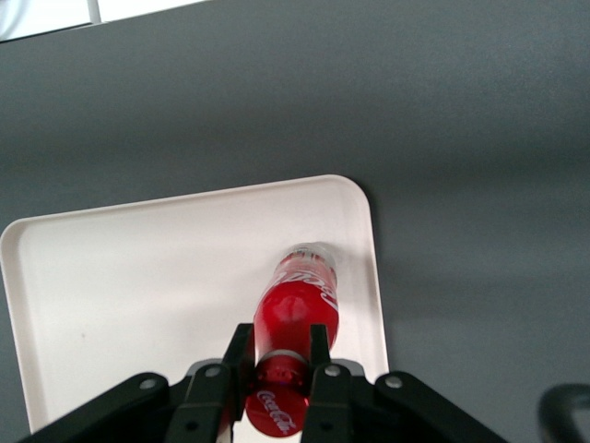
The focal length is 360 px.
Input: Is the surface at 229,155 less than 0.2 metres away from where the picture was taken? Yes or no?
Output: No
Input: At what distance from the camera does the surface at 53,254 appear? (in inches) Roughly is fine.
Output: About 15 inches
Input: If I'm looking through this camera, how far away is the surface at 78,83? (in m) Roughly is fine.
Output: About 0.35 metres
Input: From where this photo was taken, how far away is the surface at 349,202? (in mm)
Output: About 323 millimetres
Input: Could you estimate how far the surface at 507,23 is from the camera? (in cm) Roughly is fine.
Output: About 30 centimetres
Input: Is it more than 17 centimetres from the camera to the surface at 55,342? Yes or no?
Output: Yes
